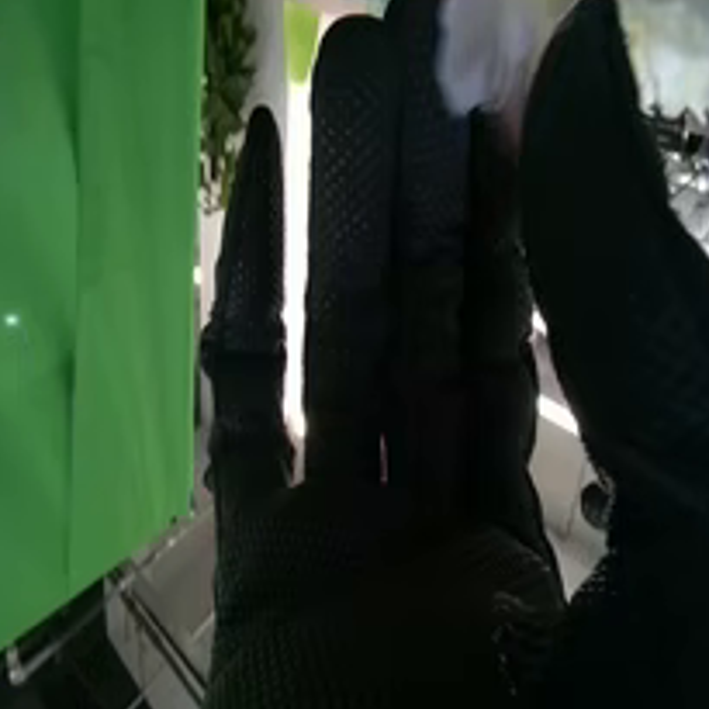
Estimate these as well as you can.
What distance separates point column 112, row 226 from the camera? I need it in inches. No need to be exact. 42 inches
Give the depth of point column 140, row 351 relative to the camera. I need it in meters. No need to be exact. 1.18 meters
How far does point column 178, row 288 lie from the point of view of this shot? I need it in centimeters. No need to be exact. 124 centimeters
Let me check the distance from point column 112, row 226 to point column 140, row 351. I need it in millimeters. 228 millimeters
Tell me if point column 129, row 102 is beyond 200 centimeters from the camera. no
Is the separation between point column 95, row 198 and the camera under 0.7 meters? no
